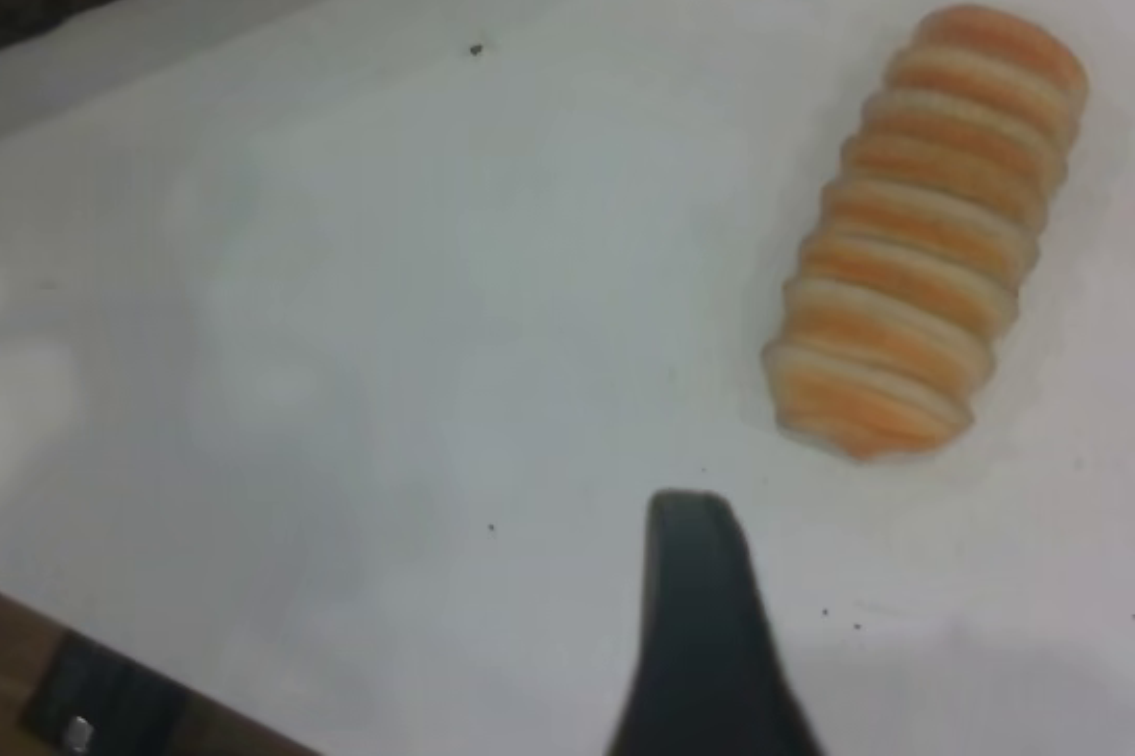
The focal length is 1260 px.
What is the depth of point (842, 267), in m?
0.385
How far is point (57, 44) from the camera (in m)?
0.512
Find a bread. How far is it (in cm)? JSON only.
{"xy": [900, 296], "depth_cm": 37.4}
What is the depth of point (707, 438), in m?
0.413
